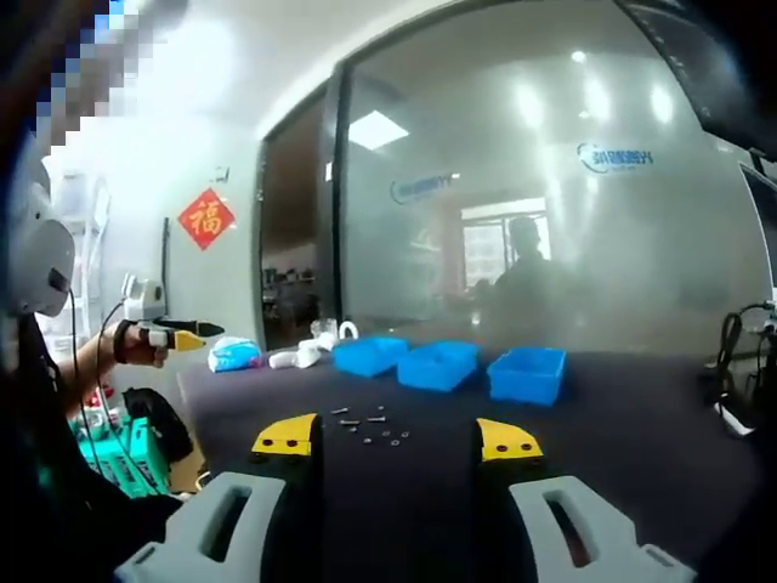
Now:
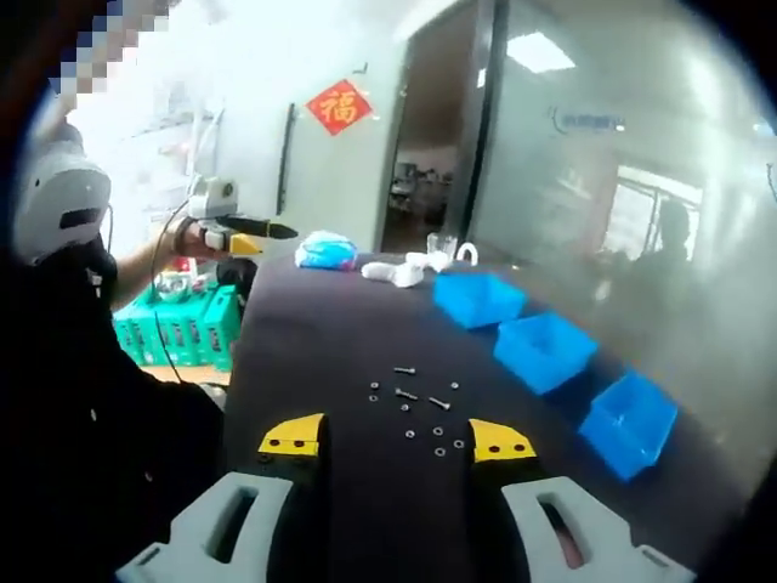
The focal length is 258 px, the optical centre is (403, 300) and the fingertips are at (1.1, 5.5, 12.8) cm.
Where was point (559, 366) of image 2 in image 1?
[456, 367]
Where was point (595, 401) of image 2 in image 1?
[490, 369]
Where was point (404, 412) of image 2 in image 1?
[354, 432]
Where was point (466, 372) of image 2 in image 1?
[385, 399]
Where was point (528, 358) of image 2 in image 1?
[430, 371]
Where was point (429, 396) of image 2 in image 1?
[367, 418]
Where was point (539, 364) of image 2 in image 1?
[440, 371]
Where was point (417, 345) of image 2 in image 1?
[338, 397]
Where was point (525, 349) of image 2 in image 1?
[424, 366]
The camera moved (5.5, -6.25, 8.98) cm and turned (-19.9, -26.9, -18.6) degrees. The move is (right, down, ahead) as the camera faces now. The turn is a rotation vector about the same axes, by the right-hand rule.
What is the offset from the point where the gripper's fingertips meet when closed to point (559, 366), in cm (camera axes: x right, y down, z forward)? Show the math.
Match in image 1: (456, 367)
Lens distortion: too large to triangulate
Depth ~ 27.7 cm
Right of the camera ~ 19.8 cm
Down from the camera ~ 8.4 cm
Offset = (right, down, depth) - fingertips = (19.8, 8.4, 27.7) - (1.1, 5.5, 12.8) = (18.7, 2.9, 14.9) cm
Would closing now pinch that exact spot? no
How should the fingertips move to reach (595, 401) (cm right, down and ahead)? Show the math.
Match in image 1: (490, 369)
Lens distortion: too large to triangulate
Depth ~ 22.3 cm
Right of the camera ~ 22.6 cm
Down from the camera ~ 11.9 cm
Offset = (right, down, depth) - fingertips = (22.6, 11.9, 22.3) - (1.1, 5.5, 12.8) = (21.5, 6.4, 9.5) cm
Would closing now pinch that exact spot? no
